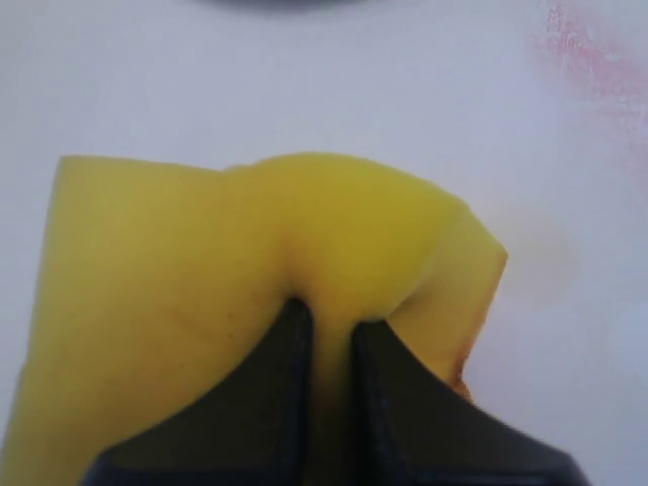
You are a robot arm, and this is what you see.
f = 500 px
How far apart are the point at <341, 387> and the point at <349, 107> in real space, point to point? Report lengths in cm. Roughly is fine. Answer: 11 cm
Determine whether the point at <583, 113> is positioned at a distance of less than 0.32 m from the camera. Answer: yes
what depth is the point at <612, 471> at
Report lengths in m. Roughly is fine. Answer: 0.13 m
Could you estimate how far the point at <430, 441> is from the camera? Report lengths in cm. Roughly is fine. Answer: 6 cm
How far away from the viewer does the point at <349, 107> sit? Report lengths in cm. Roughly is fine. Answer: 19 cm
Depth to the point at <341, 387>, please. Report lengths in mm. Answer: 102 mm
